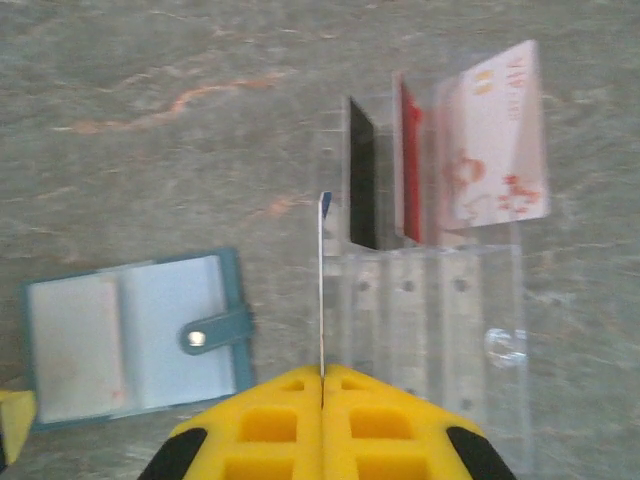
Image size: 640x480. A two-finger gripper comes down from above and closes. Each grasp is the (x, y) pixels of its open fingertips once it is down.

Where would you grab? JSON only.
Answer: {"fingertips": [[214, 297], [225, 362]]}

